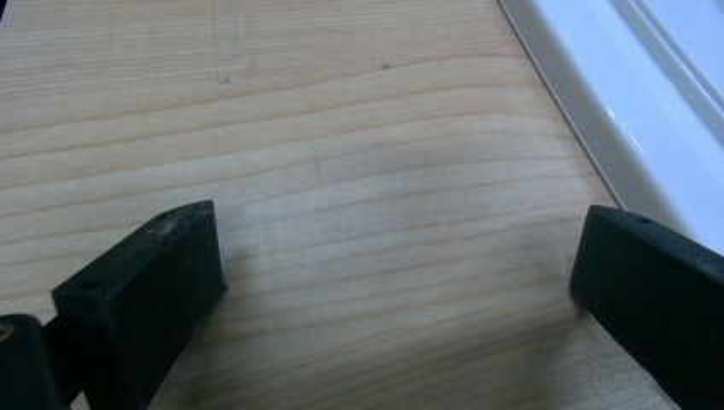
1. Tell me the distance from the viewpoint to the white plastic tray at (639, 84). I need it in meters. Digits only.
0.115
